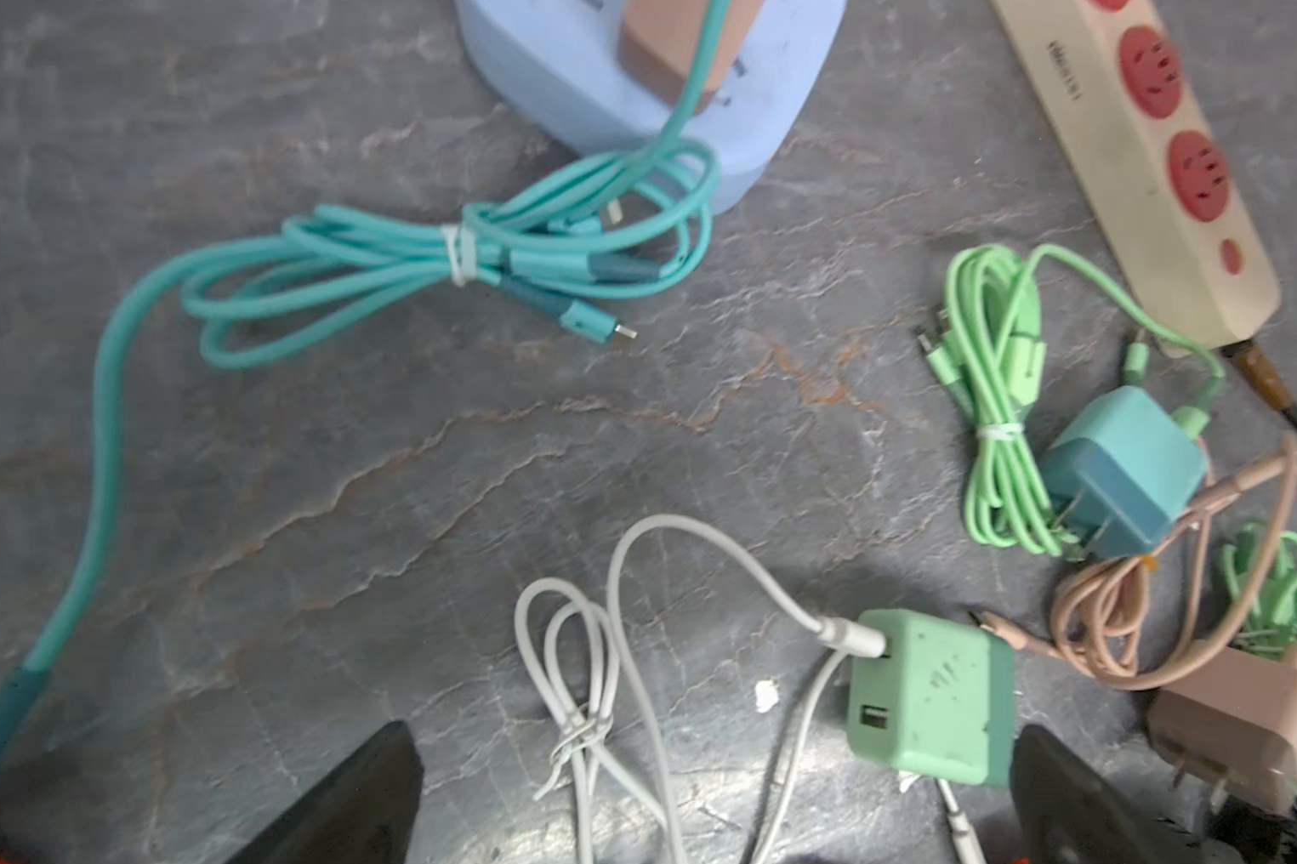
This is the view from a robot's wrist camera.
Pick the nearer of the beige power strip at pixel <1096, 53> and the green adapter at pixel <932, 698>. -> the green adapter
